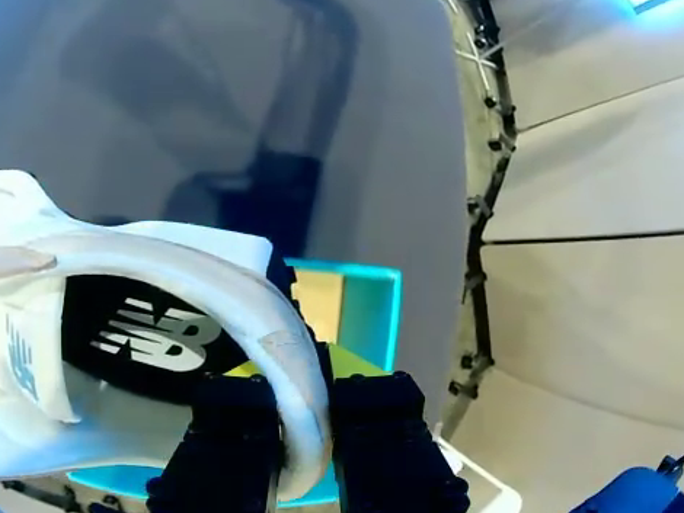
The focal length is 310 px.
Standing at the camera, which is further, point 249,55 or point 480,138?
point 480,138

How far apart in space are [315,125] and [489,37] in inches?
81.79

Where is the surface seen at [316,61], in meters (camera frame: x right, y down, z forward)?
(-0.035, -0.312, 0.422)

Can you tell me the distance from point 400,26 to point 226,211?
0.500 m

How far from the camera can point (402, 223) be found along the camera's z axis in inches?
18.91

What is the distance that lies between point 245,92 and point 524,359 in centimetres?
153.3

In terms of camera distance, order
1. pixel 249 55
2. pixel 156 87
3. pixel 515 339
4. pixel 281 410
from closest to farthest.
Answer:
pixel 281 410, pixel 156 87, pixel 249 55, pixel 515 339

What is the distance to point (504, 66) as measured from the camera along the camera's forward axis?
5.206 ft

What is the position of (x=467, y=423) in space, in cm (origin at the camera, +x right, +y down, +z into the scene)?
(70.5, 92.4, 141.1)

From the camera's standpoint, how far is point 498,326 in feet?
4.607

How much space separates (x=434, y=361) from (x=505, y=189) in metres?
1.292

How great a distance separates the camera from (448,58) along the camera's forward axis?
53.1 centimetres

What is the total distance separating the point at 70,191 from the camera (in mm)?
295

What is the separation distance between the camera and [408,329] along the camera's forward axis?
49.1 cm

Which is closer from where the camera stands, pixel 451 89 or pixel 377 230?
pixel 377 230

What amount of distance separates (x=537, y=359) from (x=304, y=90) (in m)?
1.423

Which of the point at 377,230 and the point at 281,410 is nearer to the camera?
the point at 281,410

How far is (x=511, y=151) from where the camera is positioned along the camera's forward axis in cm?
156.6

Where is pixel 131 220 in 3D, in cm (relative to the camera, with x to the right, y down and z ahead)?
(-27.4, -4.2, 33.4)

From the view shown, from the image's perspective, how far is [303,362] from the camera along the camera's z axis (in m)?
0.084

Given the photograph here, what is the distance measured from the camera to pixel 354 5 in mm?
447

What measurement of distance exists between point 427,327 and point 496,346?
3.967ft

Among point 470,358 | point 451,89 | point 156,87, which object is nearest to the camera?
point 156,87
